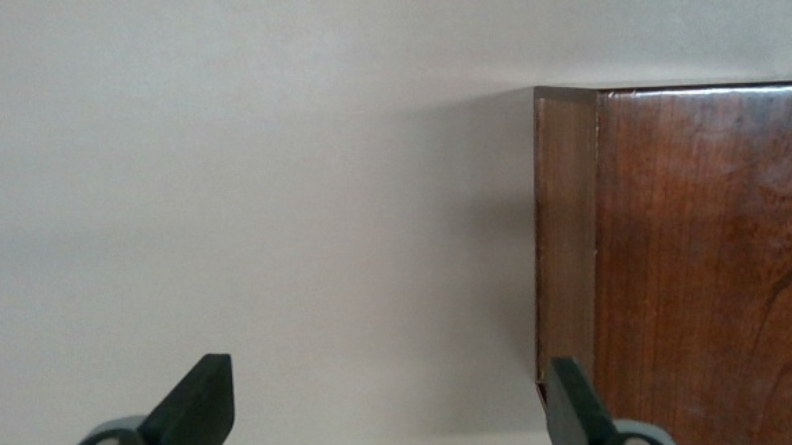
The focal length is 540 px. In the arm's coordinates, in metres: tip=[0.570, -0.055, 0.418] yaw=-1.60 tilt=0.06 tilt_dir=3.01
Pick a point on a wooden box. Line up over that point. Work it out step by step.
Wooden box: at (700, 207)
Where the gripper would land: (416, 182)
Gap right in the image ≈ 0.202 m
Gap up in the image ≈ 0.010 m, ignoring height (the point only appears below the landing spot because of the viewpoint)
Image right, in the arm's axes = (cos(yaw), sin(yaw)) = (cos(-1.60), sin(-1.60)) = (-0.029, -1.000)
Image up, in the arm's axes = (-sin(yaw), cos(yaw)) = (1.000, -0.029)
Move = gap right × image right + gap up × image up = 0.202 × (-0.029, -1.000) + 0.010 × (1.000, -0.029) = (0.004, -0.202) m
New position = tip + move = (0.570, -0.055) + (0.004, -0.202) = (0.574, -0.257) m
Length of the move = √(0.004² + (-0.202)²) = 0.202 m
Lined up before the move (within 0.02 m)? 0.202 ≥ 0.02, so no
